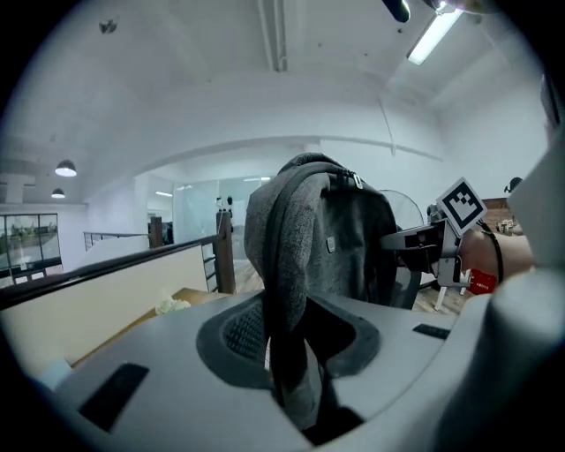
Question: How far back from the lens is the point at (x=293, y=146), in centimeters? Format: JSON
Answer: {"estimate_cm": 325.0}

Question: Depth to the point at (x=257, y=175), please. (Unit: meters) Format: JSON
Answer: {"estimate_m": 3.415}

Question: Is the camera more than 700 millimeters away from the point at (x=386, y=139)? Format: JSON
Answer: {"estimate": true}

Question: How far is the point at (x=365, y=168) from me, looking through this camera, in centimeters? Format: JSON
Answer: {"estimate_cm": 145.8}

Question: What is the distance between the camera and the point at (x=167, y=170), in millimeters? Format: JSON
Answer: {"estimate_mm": 2756}

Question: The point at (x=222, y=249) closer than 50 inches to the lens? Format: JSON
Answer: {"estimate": false}

